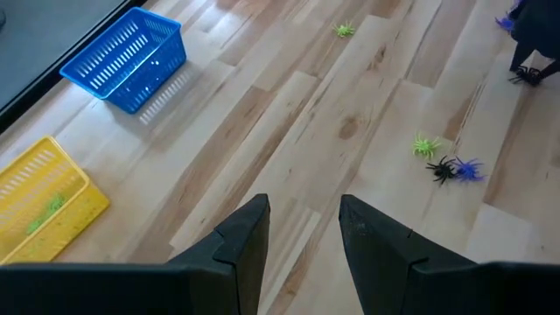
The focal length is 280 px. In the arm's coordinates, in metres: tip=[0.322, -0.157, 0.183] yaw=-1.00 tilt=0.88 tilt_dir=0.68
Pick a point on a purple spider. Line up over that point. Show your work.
Purple spider: pixel (467, 169)
Going straight down, the gripper lands at: (319, 277)
Gap right in the image: about 0.163 m
Gap up in the image: about 0.101 m
Image right, in the arm's axes = (cos(yaw), sin(yaw)) = (cos(-1.00), sin(-1.00)) = (0.540, -0.841)
Image up, in the arm's axes = (-sin(yaw), cos(yaw)) = (0.841, 0.540)
Move = gap right * image right + gap up * image up = 0.163 * (0.540, -0.841) + 0.101 * (0.841, 0.540) = (0.173, -0.083) m
Goal = tip + move = (0.322, -0.157) + (0.173, -0.083) = (0.495, -0.240) m
Distance to move = sqrt(0.173^2 + (-0.083)^2) = 0.192 m
Lined up before the move (within 0.02 m)? 0.192 >= 0.02, so no
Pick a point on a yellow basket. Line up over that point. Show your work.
Yellow basket: pixel (44, 176)
Going straight down, the gripper lands at: (319, 277)
Gap right in the image: about -0.338 m
Gap up in the image: about 0.122 m
Image right, in the arm's axes = (cos(yaw), sin(yaw)) = (cos(-1.00), sin(-1.00)) = (0.540, -0.841)
Image up, in the arm's axes = (-sin(yaw), cos(yaw)) = (0.841, 0.540)
Move = gap right * image right + gap up * image up = -0.338 * (0.540, -0.841) + 0.122 * (0.841, 0.540) = (-0.080, 0.350) m
Goal = tip + move = (0.322, -0.157) + (-0.080, 0.350) = (0.242, 0.193) m
Distance to move = sqrt((-0.080)^2 + 0.350^2) = 0.359 m
Lined up before the move (within 0.02 m)? 0.359 >= 0.02, so no
